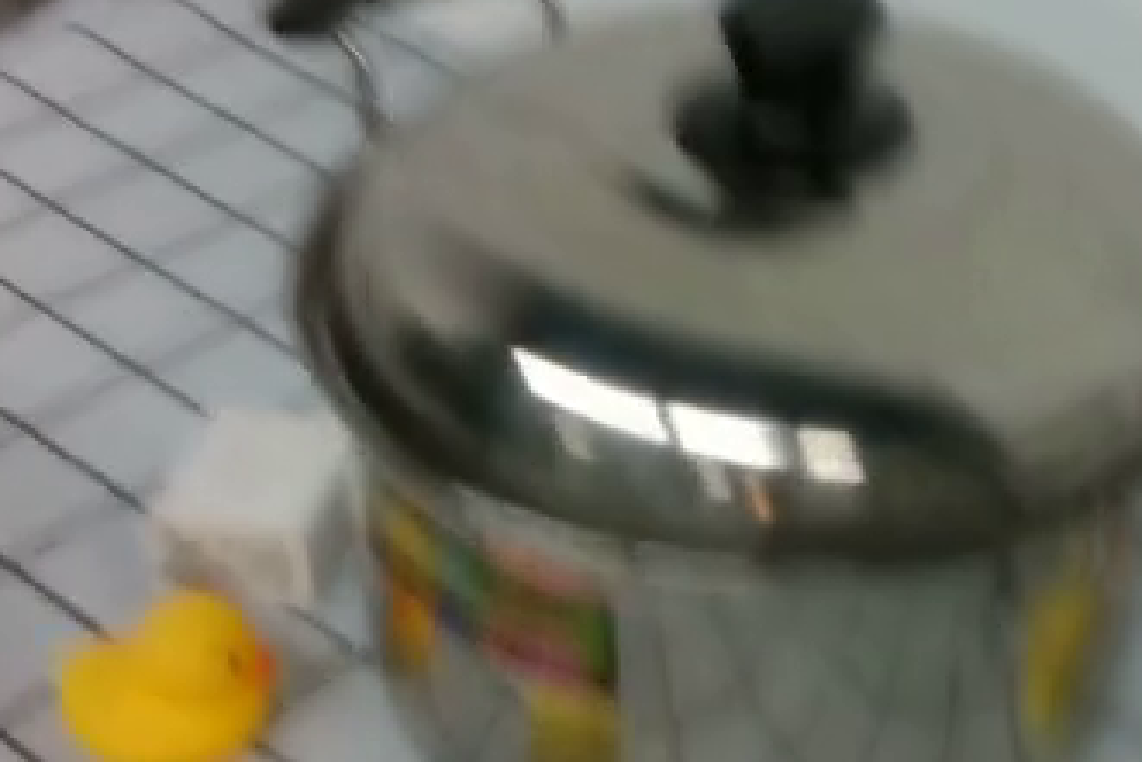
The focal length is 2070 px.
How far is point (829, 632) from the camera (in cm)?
42.7
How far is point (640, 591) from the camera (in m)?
0.421
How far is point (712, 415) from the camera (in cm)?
40.9
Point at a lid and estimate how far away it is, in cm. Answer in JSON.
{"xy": [774, 274], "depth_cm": 43.2}
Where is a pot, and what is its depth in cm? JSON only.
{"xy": [781, 360], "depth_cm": 41.4}
